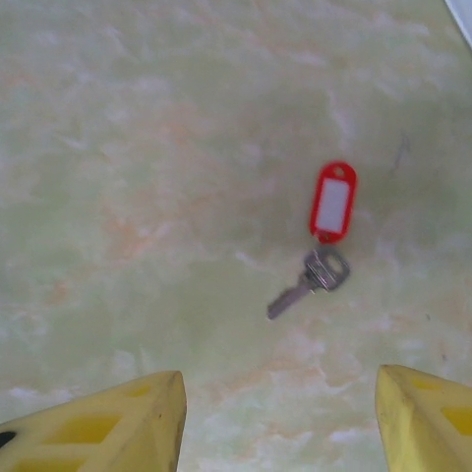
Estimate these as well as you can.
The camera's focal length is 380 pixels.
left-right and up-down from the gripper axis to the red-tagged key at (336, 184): right by 3cm and up by 1cm
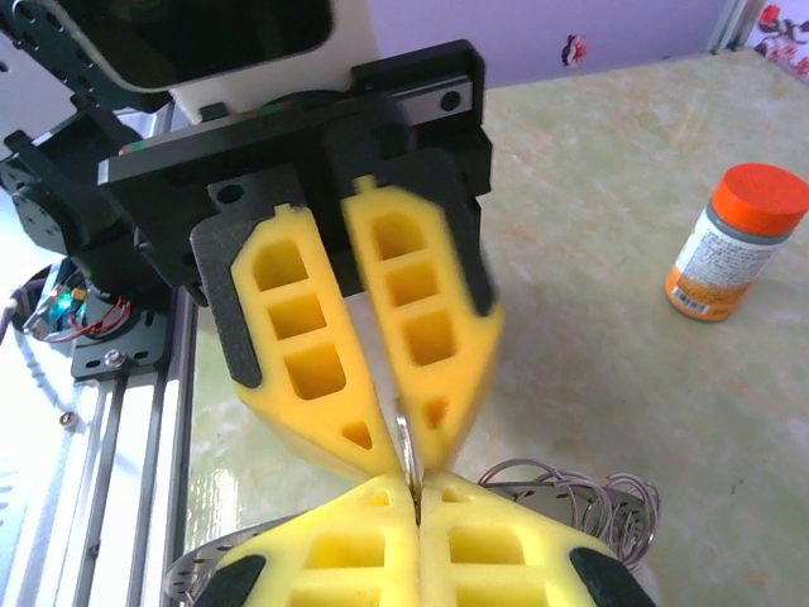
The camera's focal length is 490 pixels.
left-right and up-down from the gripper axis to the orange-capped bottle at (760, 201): right by 21cm and up by 0cm
